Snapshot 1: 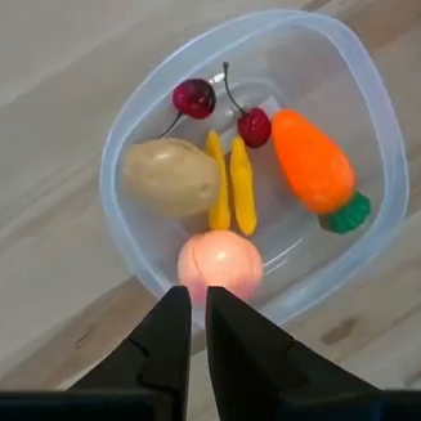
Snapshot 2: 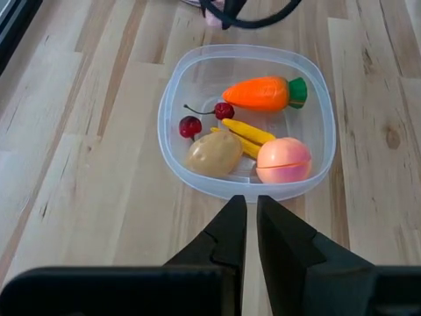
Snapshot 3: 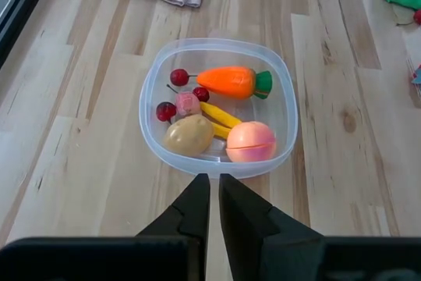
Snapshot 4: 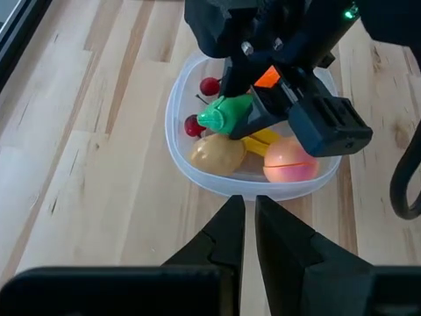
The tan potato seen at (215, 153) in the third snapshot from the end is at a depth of 10.7 inches.
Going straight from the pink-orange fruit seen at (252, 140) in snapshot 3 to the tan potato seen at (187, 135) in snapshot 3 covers 2.7 inches.
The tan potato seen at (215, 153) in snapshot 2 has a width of 1.9 inches.
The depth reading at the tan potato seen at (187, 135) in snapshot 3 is 10.7 inches.
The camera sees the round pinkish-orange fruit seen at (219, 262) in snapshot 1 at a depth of 10.1 inches.
